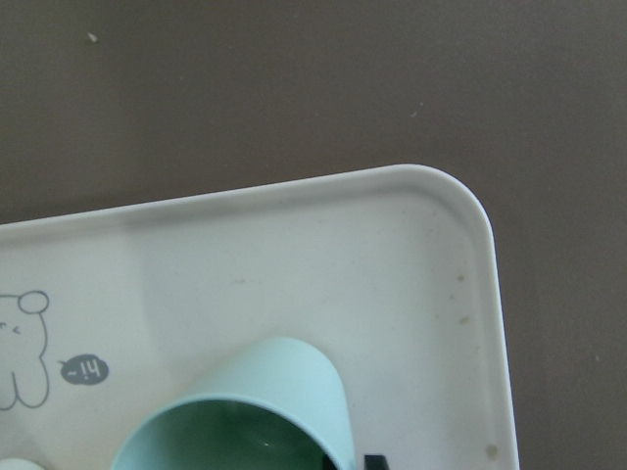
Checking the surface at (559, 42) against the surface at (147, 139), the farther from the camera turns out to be the surface at (147, 139).
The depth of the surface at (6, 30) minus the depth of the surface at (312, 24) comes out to 3.0 centimetres.
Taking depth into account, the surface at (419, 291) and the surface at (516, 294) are 4.0 centimetres apart.
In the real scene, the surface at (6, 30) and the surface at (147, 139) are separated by 9.7 centimetres, point to point.
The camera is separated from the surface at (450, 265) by 19.3 centimetres.
